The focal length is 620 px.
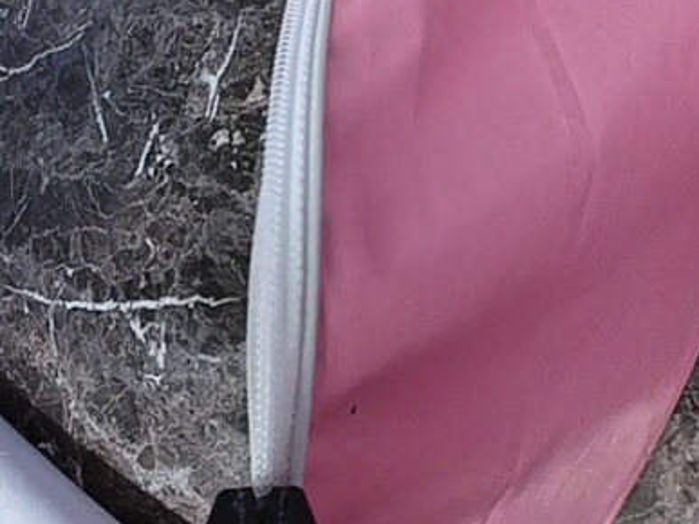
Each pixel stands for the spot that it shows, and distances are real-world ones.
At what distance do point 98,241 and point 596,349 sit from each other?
1.102 ft

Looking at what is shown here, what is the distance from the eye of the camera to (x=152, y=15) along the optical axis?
1.380ft

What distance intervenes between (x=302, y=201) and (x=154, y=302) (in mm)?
295

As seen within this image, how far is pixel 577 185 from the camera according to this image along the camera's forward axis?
0.204 metres

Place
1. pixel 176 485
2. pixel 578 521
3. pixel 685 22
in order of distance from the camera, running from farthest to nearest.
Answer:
pixel 176 485, pixel 578 521, pixel 685 22

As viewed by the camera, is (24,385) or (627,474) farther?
(24,385)

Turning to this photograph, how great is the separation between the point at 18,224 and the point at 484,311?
0.438 m

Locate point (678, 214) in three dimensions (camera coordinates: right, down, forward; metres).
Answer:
(0.119, -0.014, 0.203)

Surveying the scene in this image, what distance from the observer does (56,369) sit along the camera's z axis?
421 millimetres

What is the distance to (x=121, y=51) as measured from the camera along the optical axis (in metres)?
0.436

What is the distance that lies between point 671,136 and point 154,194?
1.002 feet

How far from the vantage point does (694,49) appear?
193 millimetres

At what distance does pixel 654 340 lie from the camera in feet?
0.682

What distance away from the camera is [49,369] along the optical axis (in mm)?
426

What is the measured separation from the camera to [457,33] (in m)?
0.198

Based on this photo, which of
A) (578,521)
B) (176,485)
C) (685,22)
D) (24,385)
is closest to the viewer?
(685,22)

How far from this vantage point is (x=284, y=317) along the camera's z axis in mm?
96

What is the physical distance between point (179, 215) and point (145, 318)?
0.069 metres

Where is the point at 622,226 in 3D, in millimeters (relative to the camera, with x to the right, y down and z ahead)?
(97, -10, 206)

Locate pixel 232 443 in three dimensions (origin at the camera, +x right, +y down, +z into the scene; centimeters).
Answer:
(-6.1, 9.8, 31.9)

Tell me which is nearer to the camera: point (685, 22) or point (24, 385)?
point (685, 22)

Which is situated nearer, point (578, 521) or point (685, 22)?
point (685, 22)
